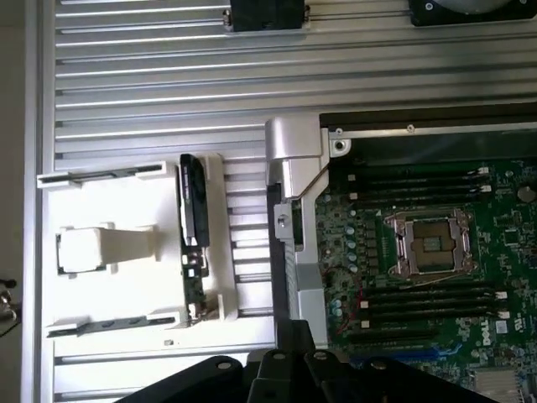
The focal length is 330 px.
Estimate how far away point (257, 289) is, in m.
0.38
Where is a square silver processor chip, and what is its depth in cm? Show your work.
Location: (431, 237)
Opposite edges: (396, 246), (469, 239)
Span in the image = sqrt((469 - 396)^2 + (246 - 239)^2) = 73 px
Real span ≈ 8.4 cm
Distance = focal length * real span / span in the image = 330 * 8.4 / 73 = 38.0 cm
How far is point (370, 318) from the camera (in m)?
0.36
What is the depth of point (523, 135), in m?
0.26
